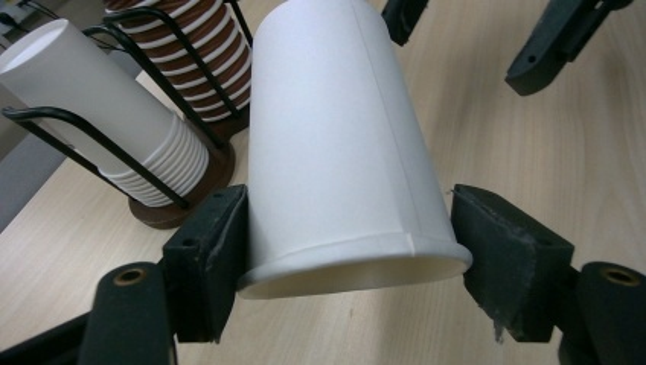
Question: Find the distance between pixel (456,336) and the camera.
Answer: 6.7 in

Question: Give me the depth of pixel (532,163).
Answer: 8.3 in

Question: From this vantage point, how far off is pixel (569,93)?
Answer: 9.2 in

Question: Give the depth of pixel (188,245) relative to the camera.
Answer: 2.6 in

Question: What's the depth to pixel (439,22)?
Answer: 12.9 in

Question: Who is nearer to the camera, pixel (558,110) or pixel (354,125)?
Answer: Pixel (354,125)

